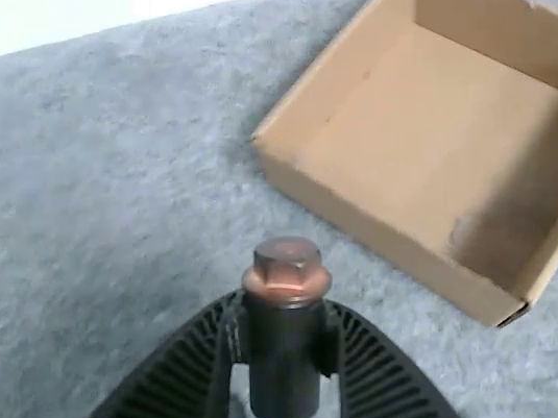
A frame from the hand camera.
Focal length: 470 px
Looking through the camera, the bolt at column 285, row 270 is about 11.1 cm away.
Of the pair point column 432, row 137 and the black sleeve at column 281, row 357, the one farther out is point column 432, row 137.
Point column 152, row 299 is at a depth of 27.1 cm.
